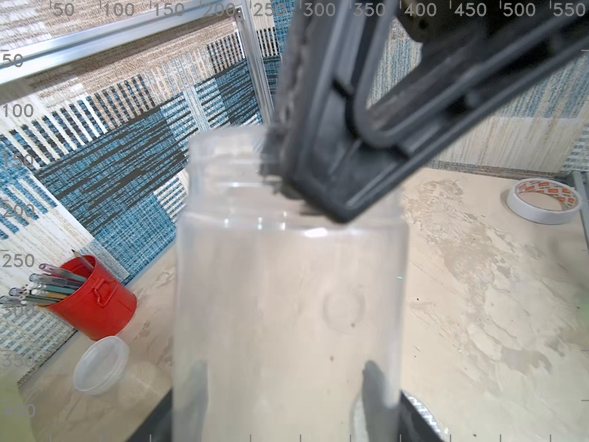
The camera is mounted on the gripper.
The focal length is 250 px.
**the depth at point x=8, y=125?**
34.7 cm

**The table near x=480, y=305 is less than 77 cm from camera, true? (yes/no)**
yes

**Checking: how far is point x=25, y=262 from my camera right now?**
40.4 cm

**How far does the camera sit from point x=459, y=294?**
37.2 cm

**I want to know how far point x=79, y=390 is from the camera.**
34.7 cm

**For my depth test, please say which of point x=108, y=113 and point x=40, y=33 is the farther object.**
point x=108, y=113

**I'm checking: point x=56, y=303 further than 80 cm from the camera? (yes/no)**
no

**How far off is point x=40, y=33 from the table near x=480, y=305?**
73.2 cm

